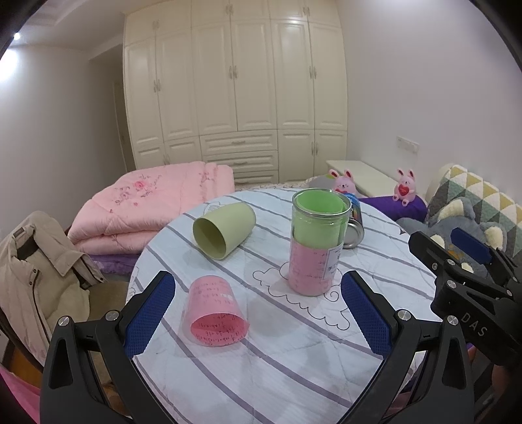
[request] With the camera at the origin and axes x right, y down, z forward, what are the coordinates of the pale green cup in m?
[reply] -0.049, 0.021, 0.311
